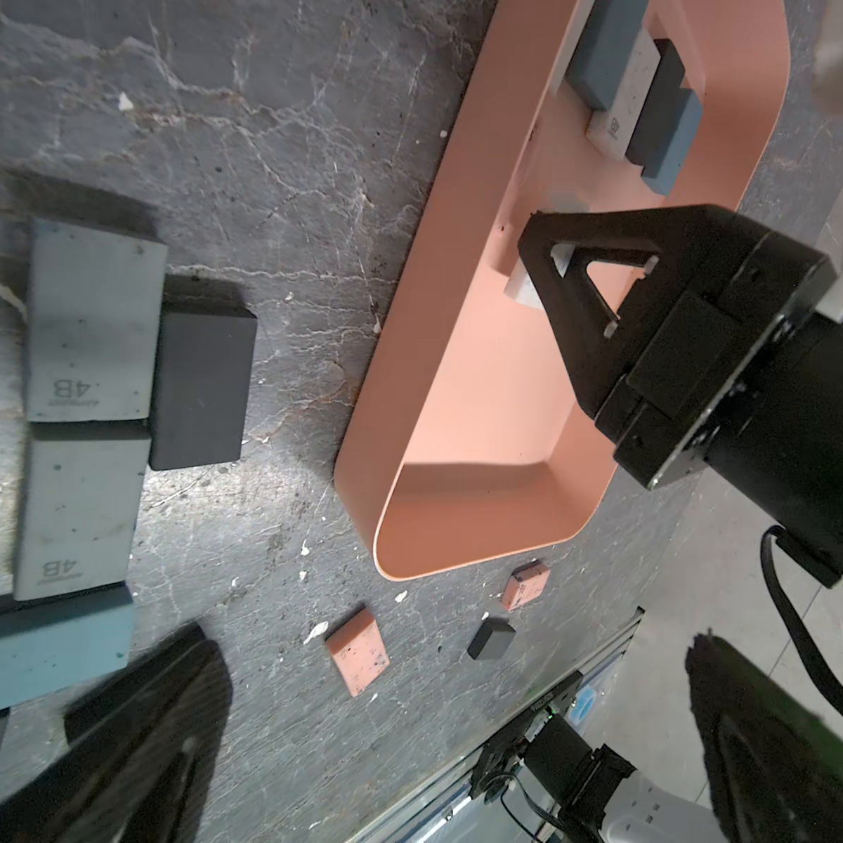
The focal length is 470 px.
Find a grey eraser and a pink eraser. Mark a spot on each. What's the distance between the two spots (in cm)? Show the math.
Grey eraser: at (94, 296), depth ≈ 10.8 cm
Pink eraser: at (357, 648), depth ≈ 23.3 cm
Gap across the image ≈ 14.0 cm
Depth gap = 23.3 - 10.8 = 12.5 cm
Straight-line distance = √(gap across the image² + depth gap²) = √(14.0² + 12.5²) = 18.8 cm
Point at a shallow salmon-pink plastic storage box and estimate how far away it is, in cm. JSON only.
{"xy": [473, 464], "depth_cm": 25.4}
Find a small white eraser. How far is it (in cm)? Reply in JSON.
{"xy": [610, 124], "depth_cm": 20.8}
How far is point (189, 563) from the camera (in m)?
0.16
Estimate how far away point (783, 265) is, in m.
0.10
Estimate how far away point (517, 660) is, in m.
0.43
